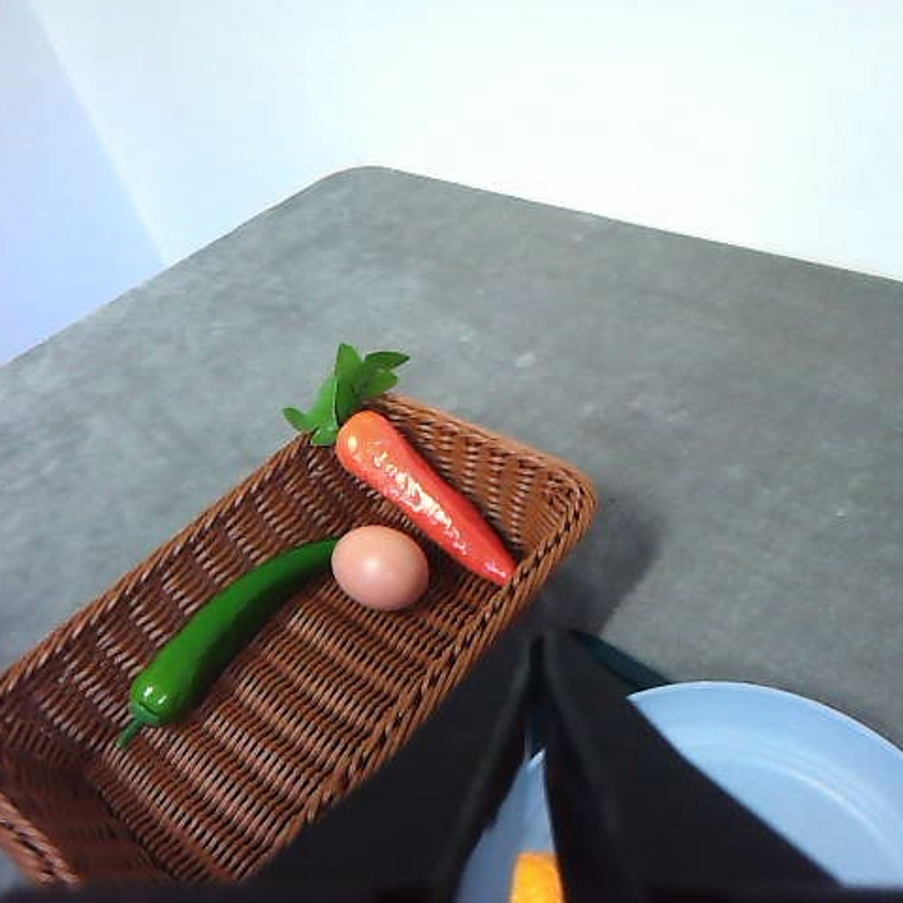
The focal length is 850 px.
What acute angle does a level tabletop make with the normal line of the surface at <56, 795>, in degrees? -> 21°
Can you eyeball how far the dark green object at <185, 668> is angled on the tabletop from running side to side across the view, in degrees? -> 53°
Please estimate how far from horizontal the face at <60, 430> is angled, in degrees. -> 0°
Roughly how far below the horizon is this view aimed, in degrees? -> 40°
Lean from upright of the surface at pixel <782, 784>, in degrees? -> 72°
